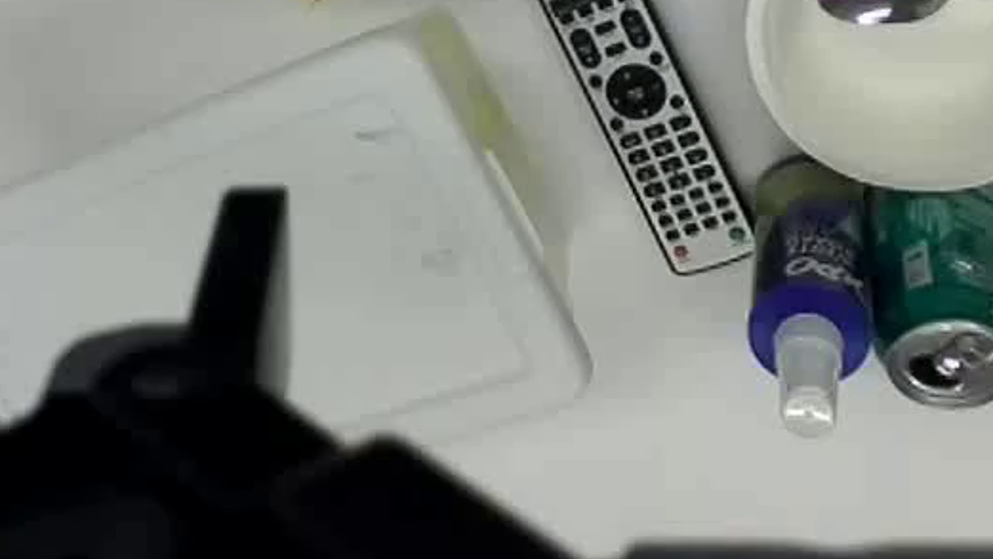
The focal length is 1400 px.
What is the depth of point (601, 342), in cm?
77.4
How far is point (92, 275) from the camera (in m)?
0.658
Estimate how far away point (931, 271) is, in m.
0.585
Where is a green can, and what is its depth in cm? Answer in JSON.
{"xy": [953, 319], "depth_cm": 56.7}
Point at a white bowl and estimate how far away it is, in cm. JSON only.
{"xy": [929, 103], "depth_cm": 63.5}
